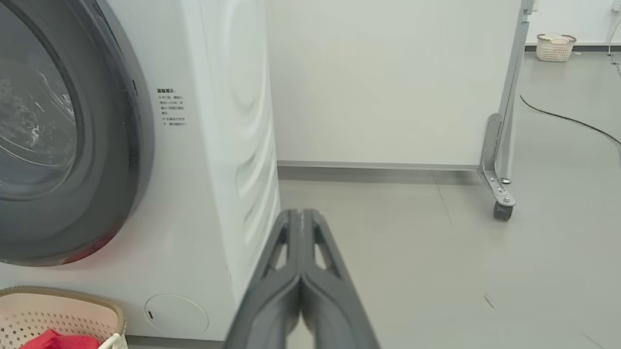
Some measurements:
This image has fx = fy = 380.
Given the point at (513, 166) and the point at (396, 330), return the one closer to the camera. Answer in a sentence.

Between the point at (513, 166) and the point at (396, 330), the one more in the foreground is the point at (396, 330).

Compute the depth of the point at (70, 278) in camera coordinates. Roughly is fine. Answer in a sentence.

The point at (70, 278) is at a depth of 55 cm.

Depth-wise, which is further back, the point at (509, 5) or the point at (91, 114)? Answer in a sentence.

Between the point at (509, 5) and the point at (91, 114), the greater distance from the camera belongs to the point at (509, 5).

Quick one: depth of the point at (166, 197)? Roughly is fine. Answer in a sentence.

The camera is separated from the point at (166, 197) by 47 cm.

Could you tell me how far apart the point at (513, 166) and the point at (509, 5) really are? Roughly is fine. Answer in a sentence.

The vector from the point at (513, 166) to the point at (509, 5) has a length of 51 cm.

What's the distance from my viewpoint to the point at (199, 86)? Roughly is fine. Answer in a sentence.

From where the picture was taken, the point at (199, 86) is about 41 cm away.

